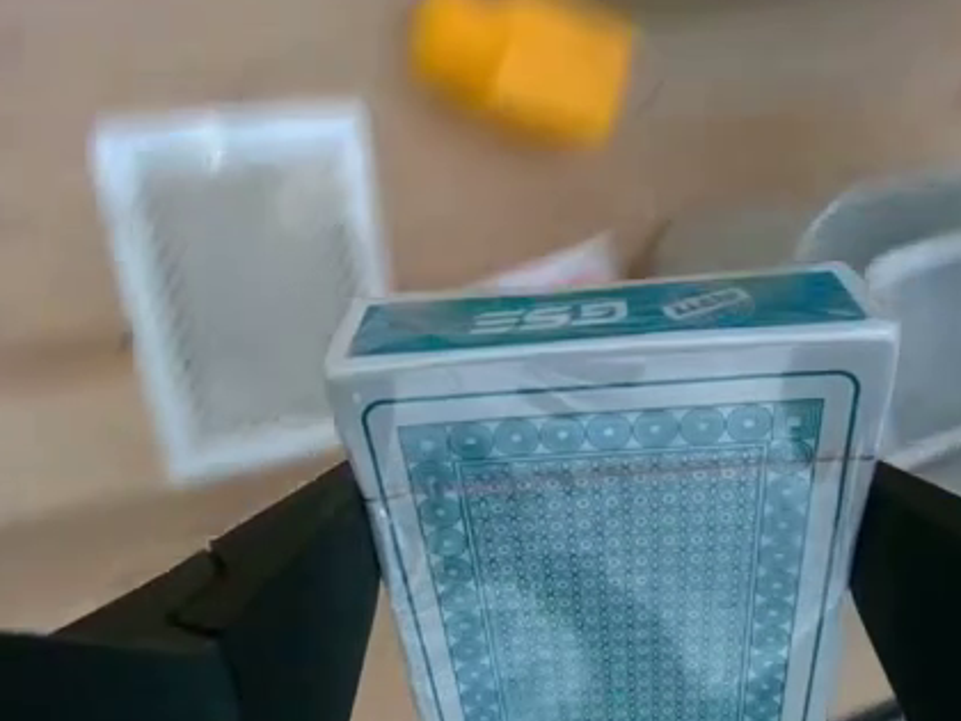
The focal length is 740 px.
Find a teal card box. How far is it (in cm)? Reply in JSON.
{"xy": [618, 529], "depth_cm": 9.2}
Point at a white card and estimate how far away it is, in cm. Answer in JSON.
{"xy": [239, 287], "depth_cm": 19.1}
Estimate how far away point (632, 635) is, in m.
0.099
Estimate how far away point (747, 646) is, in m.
0.100
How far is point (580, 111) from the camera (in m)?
0.204
